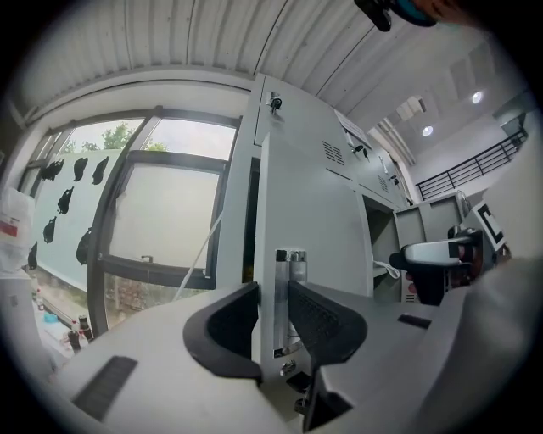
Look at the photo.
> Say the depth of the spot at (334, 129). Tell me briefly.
Its depth is about 36.1 cm.
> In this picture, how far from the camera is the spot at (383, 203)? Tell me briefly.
Maybe 35.1 cm.
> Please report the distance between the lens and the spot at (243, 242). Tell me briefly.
Somewhere near 15.4 cm.
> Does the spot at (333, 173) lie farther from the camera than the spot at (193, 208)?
No.
